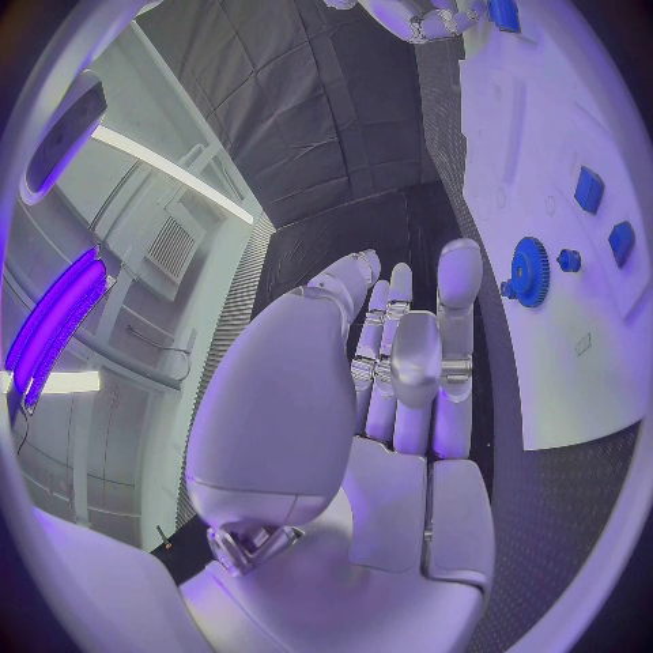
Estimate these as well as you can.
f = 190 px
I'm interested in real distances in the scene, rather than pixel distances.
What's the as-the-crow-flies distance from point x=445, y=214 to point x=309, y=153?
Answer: roughly 34.5 inches
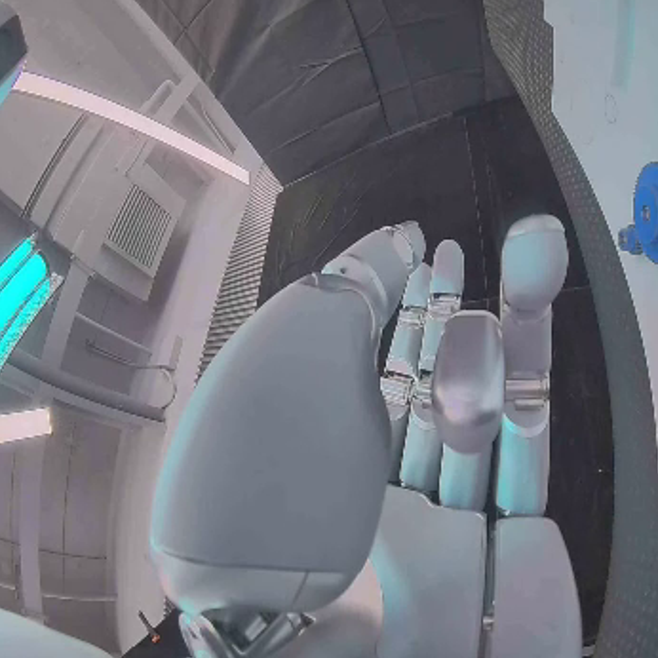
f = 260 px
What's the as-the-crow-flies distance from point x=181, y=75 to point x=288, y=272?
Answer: roughly 92.7 inches
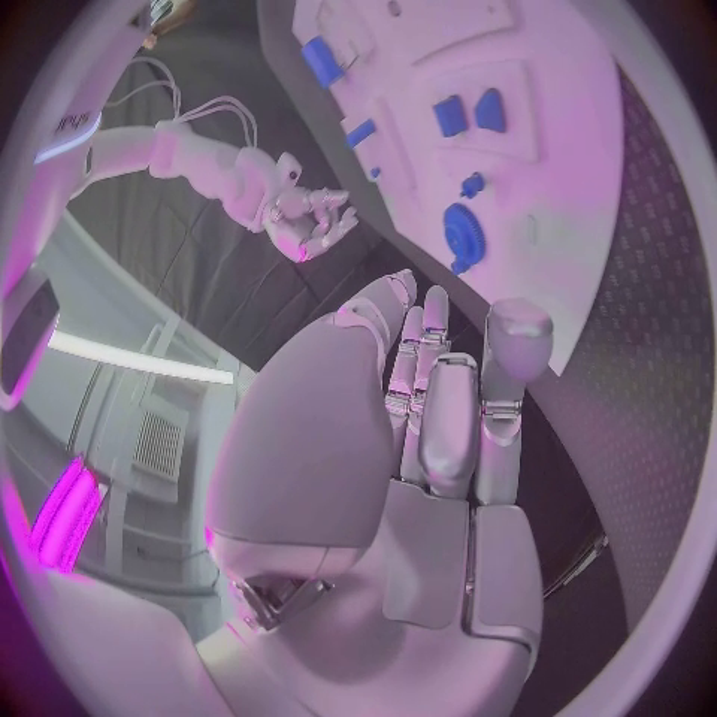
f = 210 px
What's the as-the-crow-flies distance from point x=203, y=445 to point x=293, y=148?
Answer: roughly 84.8 inches
